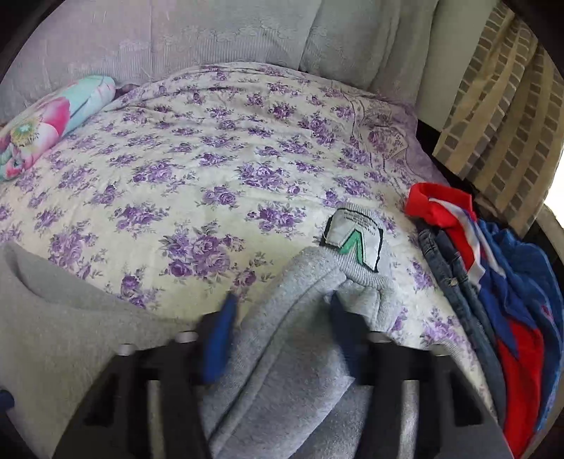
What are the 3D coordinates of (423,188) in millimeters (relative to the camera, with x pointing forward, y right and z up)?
(337, 262, 98)

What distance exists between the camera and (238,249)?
0.203 meters

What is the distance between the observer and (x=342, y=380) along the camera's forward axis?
94 millimetres

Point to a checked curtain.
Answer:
[494, 106]

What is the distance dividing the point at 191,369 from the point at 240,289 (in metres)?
0.111

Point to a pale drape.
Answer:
(176, 35)

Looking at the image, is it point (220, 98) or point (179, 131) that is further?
point (220, 98)

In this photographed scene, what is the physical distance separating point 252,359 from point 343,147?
0.474 meters

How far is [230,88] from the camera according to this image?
42.9 cm

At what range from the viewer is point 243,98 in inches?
17.14

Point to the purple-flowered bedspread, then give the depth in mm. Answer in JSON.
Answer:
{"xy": [197, 170], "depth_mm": 279}

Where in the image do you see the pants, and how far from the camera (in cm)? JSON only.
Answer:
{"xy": [289, 353], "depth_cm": 10.0}

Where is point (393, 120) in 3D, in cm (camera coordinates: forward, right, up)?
(50.1, 31.8, 34.6)

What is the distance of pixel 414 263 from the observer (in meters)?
0.248

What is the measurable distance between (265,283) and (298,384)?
0.102 m

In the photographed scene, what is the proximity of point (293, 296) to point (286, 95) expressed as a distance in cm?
49.8

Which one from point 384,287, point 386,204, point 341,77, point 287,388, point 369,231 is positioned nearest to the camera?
point 287,388

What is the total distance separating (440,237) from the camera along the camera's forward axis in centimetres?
25.1

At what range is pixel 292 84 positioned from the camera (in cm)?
46.0

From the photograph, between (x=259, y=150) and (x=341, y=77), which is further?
(x=341, y=77)

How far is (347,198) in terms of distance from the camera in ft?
1.043
